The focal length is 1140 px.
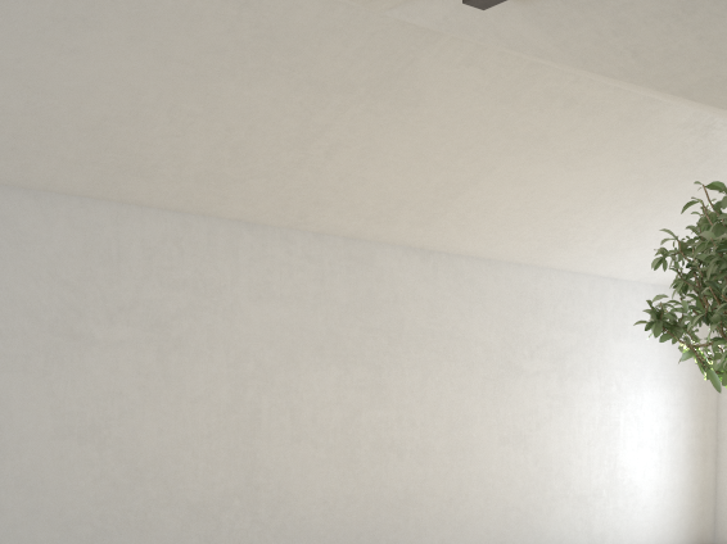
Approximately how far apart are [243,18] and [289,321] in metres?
2.91

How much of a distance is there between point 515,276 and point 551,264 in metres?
0.42

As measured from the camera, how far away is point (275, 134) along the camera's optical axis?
823 centimetres

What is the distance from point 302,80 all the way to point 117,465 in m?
3.07

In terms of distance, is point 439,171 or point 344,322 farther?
point 344,322

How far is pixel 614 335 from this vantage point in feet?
37.1

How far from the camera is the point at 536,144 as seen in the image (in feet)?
29.1

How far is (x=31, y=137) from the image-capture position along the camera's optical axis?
788cm

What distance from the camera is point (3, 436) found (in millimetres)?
8100

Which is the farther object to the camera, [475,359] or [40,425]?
[475,359]

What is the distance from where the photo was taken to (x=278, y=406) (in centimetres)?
923

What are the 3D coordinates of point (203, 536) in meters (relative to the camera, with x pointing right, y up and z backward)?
(-1.22, -2.02, -8.77)

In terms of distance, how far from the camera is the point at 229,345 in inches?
357

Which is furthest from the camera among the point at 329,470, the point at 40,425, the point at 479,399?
the point at 479,399

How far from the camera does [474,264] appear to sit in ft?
34.2

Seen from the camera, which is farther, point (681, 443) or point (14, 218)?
point (681, 443)

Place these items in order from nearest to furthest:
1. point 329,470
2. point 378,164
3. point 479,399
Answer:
point 378,164, point 329,470, point 479,399

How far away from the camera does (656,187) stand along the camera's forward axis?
9.79 m

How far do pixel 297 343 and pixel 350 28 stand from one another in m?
2.93

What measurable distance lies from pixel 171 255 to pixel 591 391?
4.43 m

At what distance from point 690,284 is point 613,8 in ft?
10.8

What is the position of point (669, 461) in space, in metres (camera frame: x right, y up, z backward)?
(3.20, -1.96, -11.60)

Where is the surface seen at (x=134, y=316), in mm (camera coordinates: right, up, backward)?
(-1651, -343, -8690)
